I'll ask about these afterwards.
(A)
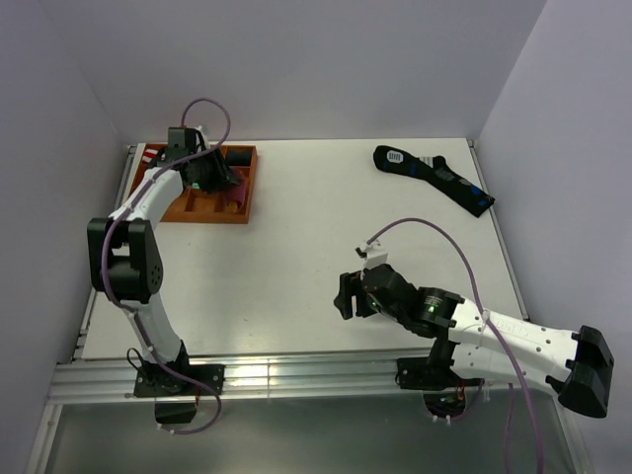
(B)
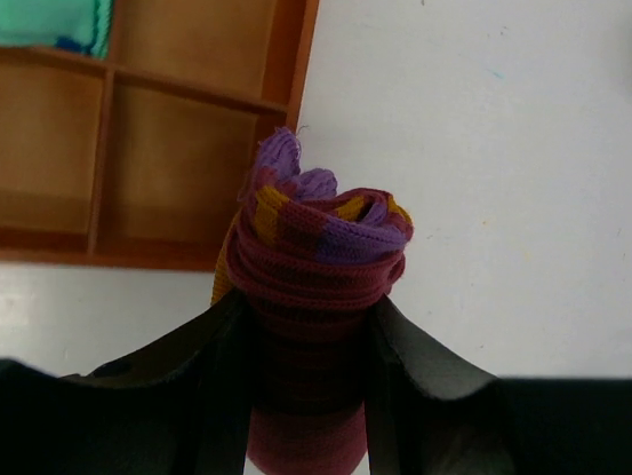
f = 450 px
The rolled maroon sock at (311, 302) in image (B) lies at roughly 11.1 cm from the camera.
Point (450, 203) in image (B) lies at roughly 35.7 cm from the camera.
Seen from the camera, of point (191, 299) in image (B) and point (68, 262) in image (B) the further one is point (191, 299) in image (B).
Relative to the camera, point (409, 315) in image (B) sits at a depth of 36.4 cm.
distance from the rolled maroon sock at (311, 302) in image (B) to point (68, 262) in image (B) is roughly 14.1 cm
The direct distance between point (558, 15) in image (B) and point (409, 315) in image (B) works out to 28.3 cm.
